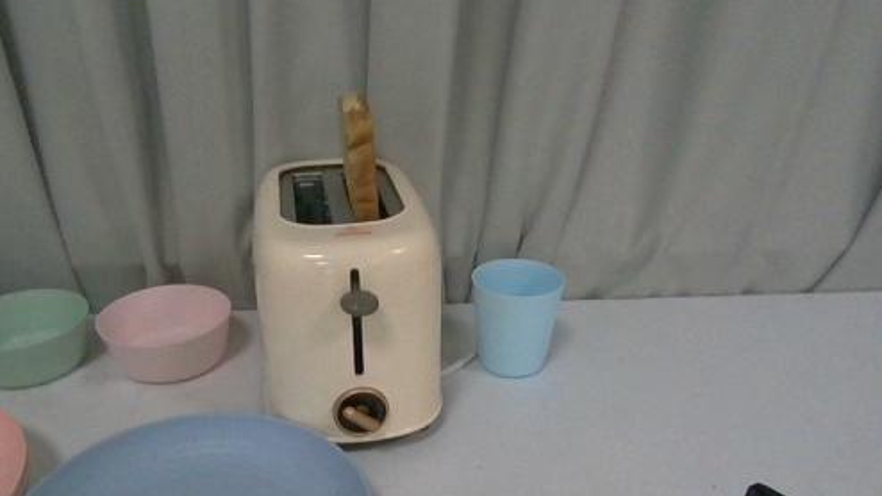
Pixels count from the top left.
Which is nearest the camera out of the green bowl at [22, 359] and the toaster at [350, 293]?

toaster

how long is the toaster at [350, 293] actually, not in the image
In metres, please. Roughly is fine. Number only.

0.19

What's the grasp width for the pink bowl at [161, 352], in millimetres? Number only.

115

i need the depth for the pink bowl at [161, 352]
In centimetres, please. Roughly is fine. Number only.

59

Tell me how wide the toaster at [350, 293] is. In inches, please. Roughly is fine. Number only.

5

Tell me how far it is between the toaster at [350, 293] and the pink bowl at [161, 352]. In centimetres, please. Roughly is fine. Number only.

21

